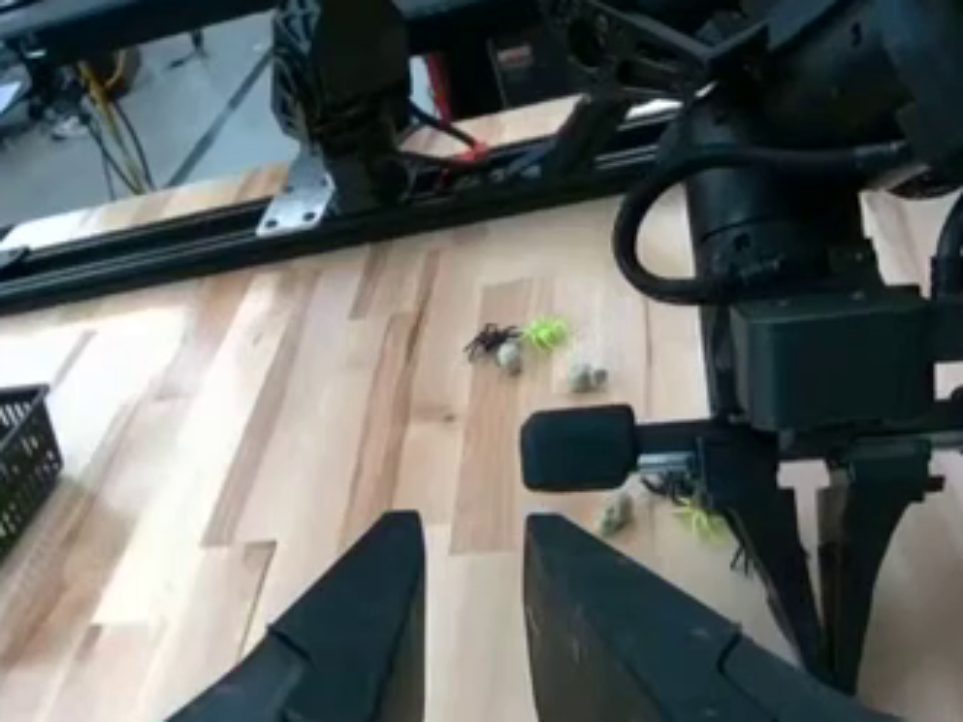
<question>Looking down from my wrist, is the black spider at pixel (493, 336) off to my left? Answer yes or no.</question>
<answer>No.</answer>
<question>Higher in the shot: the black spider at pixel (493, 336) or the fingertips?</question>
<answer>The black spider at pixel (493, 336) is higher in the shot.</answer>
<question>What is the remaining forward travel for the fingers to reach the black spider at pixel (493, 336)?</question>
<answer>The black spider at pixel (493, 336) is 40.3 centimetres ahead.</answer>
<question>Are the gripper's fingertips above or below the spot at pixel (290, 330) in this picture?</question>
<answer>In the picture, the gripper's fingertips are below the spot at pixel (290, 330).</answer>
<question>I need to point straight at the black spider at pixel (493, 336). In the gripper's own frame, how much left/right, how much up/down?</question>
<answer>Aligning the claw with the black spider at pixel (493, 336) in the gripper frame takes 4.5 centimetres to the right and 9.4 centimetres down.</answer>
